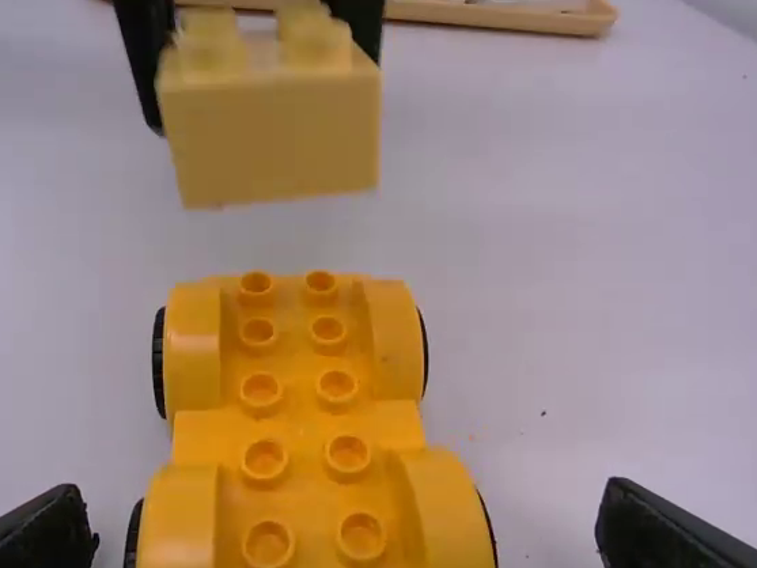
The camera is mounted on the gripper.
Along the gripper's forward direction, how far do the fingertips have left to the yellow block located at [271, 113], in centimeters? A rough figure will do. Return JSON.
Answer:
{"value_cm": 1}
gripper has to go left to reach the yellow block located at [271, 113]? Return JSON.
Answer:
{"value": true}
